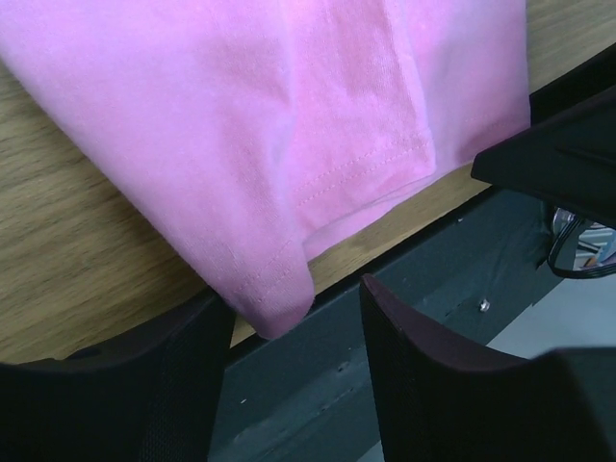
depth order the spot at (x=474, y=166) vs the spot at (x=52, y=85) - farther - the spot at (x=474, y=166)
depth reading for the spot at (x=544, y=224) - 290mm
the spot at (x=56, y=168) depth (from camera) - 107mm
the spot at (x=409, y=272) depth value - 215mm
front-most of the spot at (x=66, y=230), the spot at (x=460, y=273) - the spot at (x=66, y=230)
